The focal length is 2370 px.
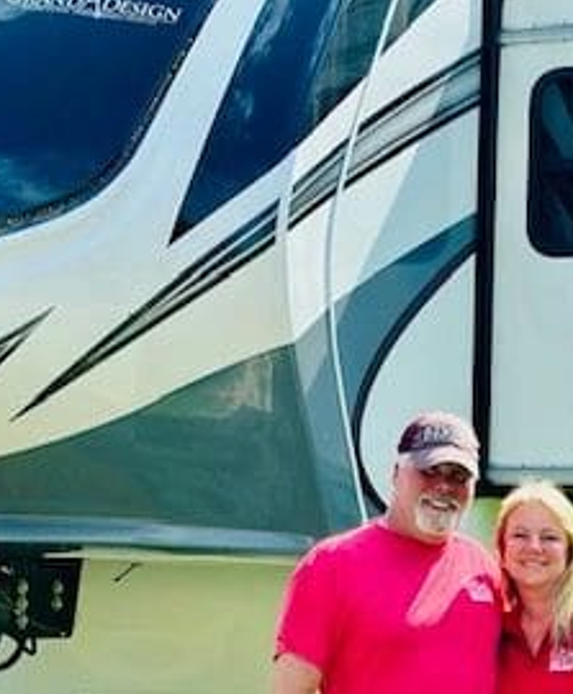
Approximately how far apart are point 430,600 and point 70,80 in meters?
2.30

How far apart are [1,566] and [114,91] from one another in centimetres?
160

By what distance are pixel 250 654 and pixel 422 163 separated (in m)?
1.70

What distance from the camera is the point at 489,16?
7.55m

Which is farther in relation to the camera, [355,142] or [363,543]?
[355,142]

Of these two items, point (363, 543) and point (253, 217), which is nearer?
point (363, 543)

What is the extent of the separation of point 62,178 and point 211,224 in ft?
1.43

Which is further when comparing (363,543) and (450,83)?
(450,83)

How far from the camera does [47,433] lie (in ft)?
21.4

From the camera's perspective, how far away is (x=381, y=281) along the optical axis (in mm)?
6878

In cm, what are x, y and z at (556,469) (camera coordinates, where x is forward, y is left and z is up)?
(730, -83, -38)

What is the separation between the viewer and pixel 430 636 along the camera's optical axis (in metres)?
4.93

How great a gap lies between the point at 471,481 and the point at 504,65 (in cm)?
275

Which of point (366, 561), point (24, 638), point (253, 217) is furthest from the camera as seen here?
point (24, 638)

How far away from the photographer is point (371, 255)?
6.84m

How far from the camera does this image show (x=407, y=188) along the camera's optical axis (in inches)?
279

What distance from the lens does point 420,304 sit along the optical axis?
7.08m

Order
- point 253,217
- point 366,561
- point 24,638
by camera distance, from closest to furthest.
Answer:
point 366,561 < point 253,217 < point 24,638

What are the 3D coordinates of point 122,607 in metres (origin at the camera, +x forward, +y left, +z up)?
(7.81, 0.54, -0.86)

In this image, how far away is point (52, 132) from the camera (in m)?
6.58

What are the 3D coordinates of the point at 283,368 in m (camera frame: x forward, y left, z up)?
(6.44, 0.01, -0.06)

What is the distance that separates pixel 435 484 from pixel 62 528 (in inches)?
73.1

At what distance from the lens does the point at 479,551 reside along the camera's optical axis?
5171mm
